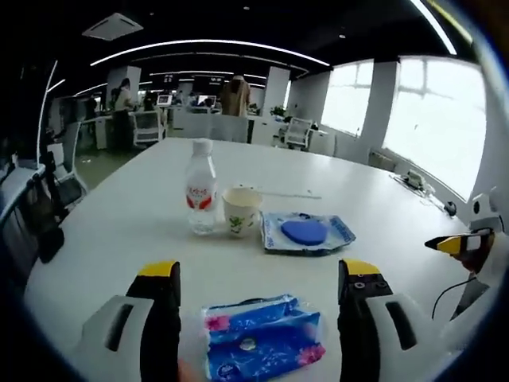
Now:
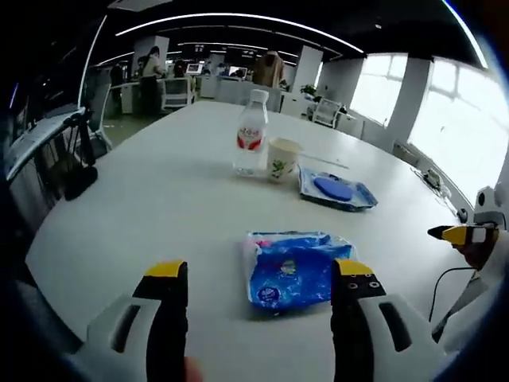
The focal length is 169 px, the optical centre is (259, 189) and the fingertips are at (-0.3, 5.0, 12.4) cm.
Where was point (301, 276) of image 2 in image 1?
[264, 350]
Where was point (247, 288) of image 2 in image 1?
[205, 366]
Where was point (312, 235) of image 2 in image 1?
[276, 301]
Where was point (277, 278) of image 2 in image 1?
[236, 355]
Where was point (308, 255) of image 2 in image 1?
[268, 331]
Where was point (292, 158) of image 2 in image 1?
[249, 212]
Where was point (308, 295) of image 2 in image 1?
[272, 367]
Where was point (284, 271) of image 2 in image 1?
[243, 348]
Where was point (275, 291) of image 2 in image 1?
[235, 368]
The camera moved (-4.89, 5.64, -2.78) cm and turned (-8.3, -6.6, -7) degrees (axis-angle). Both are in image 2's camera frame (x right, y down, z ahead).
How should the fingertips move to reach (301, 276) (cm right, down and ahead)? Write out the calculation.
In image 1: (264, 350)
Lens distortion: too large to triangulate
Depth ≈ 17.0 cm
Right of the camera ≈ 4.8 cm
Down from the camera ≈ 10.0 cm
Offset = (right, down, depth) - fingertips = (4.8, 10.0, 17.0) - (-0.3, 5.0, 12.4) = (5.1, 5.0, 4.6) cm
Would the fingertips close on that exact spot? no
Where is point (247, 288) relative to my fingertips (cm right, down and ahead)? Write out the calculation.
In image 1: (205, 366)
Lens distortion: too large to triangulate
Depth ≈ 16.7 cm
Right of the camera ≈ -1.4 cm
Down from the camera ≈ 11.2 cm
Offset = (right, down, depth) - fingertips = (-1.4, 11.2, 16.7) - (-0.3, 5.0, 12.4) = (-1.1, 6.2, 4.3) cm
Would the fingertips close on that exact spot? no
